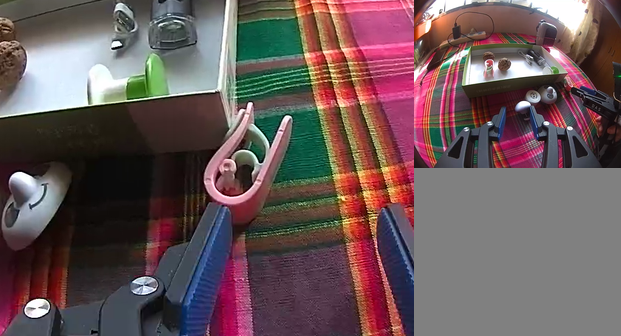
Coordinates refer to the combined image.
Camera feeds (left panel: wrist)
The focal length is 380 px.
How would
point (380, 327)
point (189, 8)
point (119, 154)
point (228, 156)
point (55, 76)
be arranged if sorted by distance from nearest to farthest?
point (380, 327)
point (228, 156)
point (119, 154)
point (189, 8)
point (55, 76)

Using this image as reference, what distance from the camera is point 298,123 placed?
161 mm

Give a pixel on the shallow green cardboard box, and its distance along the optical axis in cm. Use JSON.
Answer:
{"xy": [60, 131], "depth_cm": 15.7}

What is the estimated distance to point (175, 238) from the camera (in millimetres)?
145

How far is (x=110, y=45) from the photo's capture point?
0.222 m

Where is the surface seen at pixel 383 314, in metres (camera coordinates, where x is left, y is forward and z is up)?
(-0.057, 0.111, -0.052)

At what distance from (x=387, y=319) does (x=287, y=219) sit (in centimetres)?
5.3

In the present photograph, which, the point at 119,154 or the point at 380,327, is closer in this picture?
the point at 380,327

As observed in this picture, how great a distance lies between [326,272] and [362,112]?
7.7 centimetres

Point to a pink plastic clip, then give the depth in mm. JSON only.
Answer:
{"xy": [246, 164], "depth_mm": 144}

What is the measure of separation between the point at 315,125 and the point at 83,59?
0.492ft

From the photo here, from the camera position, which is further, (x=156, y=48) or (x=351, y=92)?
(x=156, y=48)

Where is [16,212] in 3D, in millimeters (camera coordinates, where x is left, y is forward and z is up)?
(81, 143, -20)

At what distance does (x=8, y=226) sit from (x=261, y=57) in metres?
0.149

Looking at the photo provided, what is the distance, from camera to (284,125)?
150 millimetres

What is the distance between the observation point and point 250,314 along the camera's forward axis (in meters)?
0.123

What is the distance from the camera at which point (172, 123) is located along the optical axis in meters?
0.148

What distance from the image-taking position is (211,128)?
0.494 feet

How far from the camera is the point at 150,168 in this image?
0.542ft
